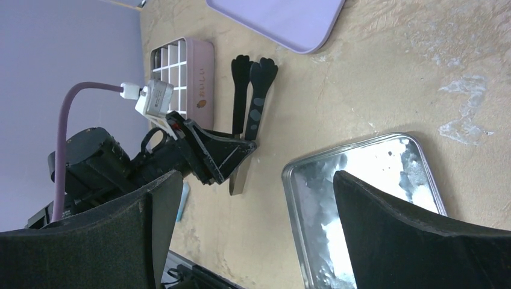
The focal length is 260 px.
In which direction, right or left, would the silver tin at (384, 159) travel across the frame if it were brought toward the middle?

Left.

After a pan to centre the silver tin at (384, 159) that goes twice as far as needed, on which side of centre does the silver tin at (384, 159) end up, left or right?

Left.

